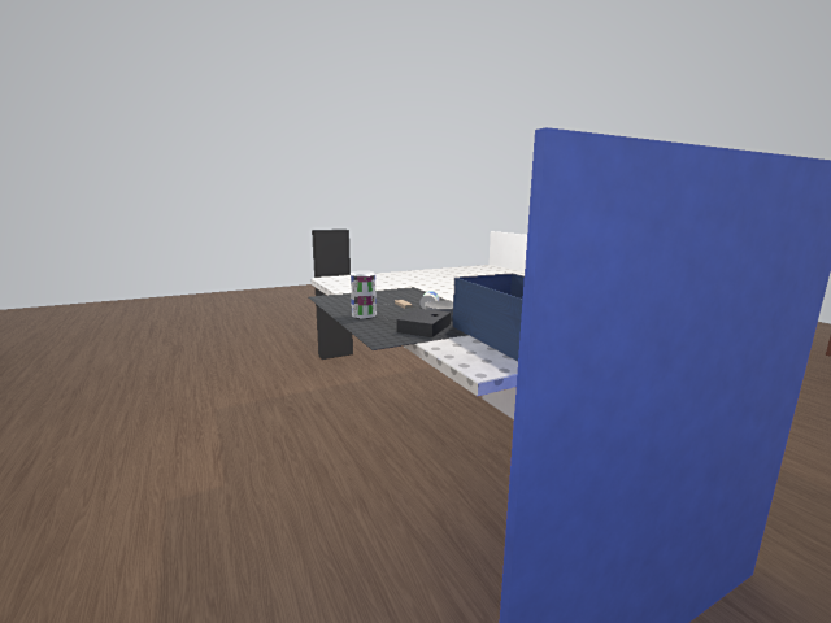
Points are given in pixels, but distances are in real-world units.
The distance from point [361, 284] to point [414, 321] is 197 mm.
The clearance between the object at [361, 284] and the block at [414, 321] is 113 mm.
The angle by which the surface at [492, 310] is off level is 90 deg.
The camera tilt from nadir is 75 deg.
